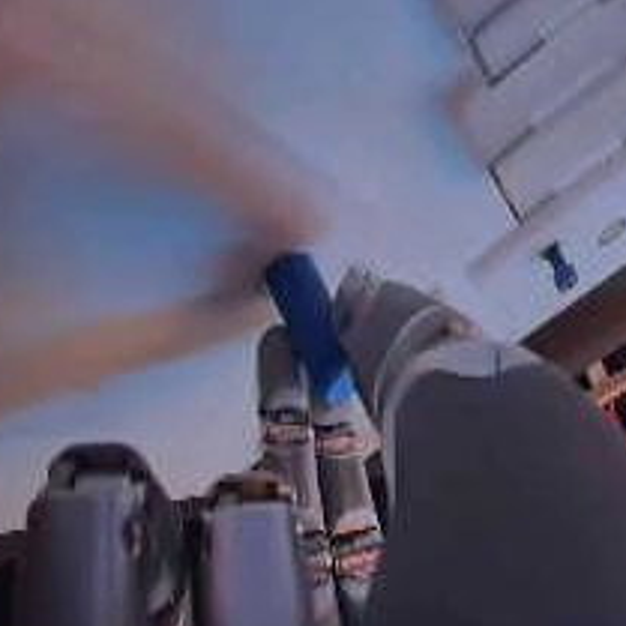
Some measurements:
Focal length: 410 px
> i need the depth for the spot at (145, 310)
I need it in cm. Use a full sentence.
The depth of the spot at (145, 310) is 13.2 cm.
> what is distance of the spot at (163, 411) to the camera
I need it in cm. Use a full sentence.
The distance from the camera to the spot at (163, 411) is 17.9 cm.
> how much farther is the spot at (624, 253) compared to the spot at (304, 244)
I need it in cm. Use a full sentence.
The depth of the spot at (624, 253) minus the depth of the spot at (304, 244) comes out to 10.0 cm.
> Find the distance between the spot at (307, 313) and the camera. I need it in cm. Use a full sentence.
Looking through the camera, the spot at (307, 313) is about 12.8 cm away.
> What is the depth value of the spot at (226, 211) in cm? Use a full sentence.
In camera coordinates, the spot at (226, 211) has a depth of 12.0 cm.
> Say how far the spot at (184, 205) is from the spot at (624, 253). I need it in cm. Use a full sentence.
From the spot at (184, 205) to the spot at (624, 253) it is 28.9 cm.
> Quick sanity check: the spot at (184, 205) more than 7.4 cm out from the camera? Write 1 for yes and 0 for no.
1
